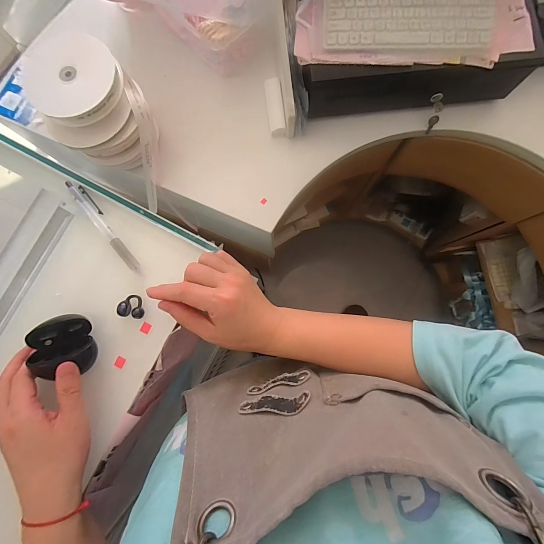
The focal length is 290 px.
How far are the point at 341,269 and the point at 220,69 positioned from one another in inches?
40.62

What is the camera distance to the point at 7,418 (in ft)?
0.87

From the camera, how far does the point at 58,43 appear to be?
1.466 feet

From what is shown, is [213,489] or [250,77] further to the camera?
[250,77]

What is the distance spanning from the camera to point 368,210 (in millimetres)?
1230

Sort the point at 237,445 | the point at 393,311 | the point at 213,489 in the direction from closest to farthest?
the point at 213,489 < the point at 237,445 < the point at 393,311

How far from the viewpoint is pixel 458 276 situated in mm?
1180

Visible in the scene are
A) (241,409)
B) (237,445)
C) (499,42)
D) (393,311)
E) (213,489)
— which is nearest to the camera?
(213,489)

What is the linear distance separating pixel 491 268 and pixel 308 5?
1.01 meters

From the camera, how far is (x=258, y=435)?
0.23m

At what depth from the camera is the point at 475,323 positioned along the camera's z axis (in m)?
1.09

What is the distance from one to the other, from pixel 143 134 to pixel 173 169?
0.293 ft

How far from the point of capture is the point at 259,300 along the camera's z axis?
0.30 metres

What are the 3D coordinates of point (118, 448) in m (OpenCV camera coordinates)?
(-0.172, 0.197, 0.324)

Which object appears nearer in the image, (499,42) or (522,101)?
(499,42)

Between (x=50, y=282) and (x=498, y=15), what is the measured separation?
32.10 inches

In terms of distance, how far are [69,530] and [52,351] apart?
0.17 m

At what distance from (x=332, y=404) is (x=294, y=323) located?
3.53 inches

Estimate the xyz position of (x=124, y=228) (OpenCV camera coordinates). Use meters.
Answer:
(-0.175, -0.052, 0.344)

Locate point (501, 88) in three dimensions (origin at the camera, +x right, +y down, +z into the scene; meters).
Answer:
(0.452, -0.361, 0.571)

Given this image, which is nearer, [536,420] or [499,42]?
[536,420]

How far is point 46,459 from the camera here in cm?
26.1

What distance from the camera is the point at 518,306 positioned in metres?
0.99
